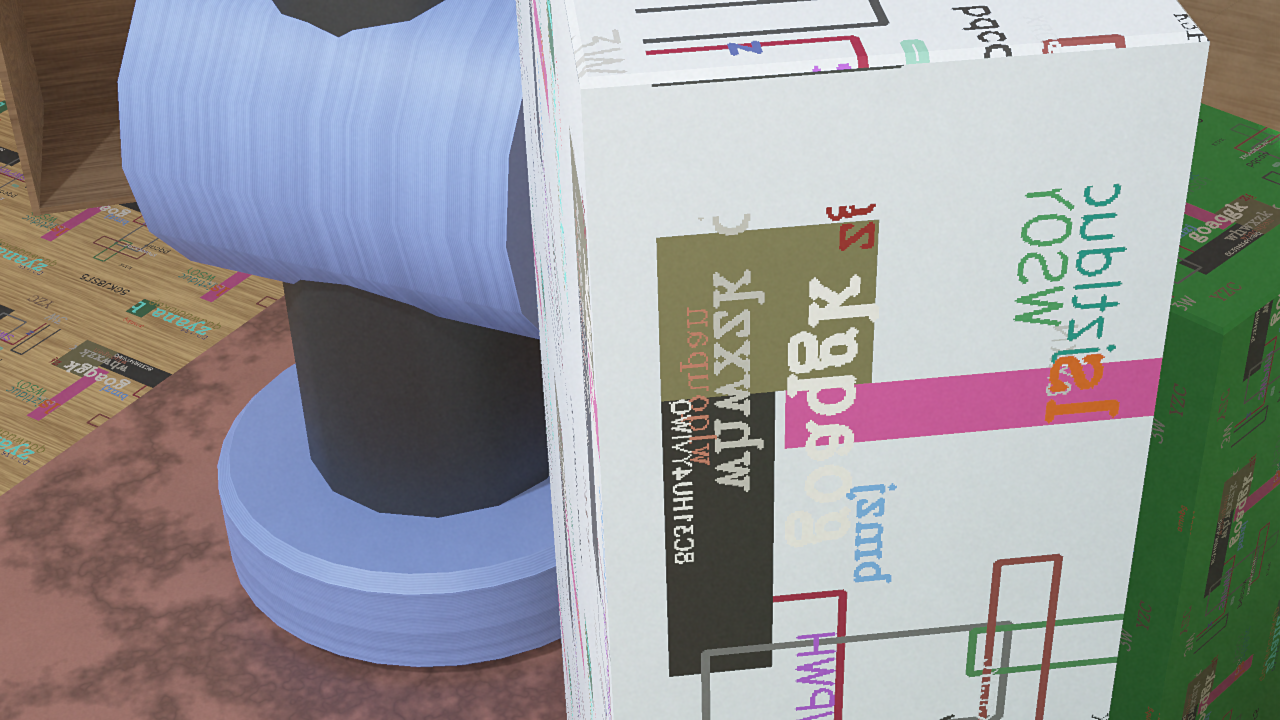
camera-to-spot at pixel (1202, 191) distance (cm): 37.0
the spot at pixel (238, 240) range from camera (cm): 51.0
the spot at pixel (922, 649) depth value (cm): 22.7
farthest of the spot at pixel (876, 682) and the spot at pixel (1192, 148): spot at pixel (876, 682)
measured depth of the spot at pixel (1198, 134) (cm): 38.8
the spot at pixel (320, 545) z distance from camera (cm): 54.7
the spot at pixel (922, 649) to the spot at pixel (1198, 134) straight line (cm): 19.5
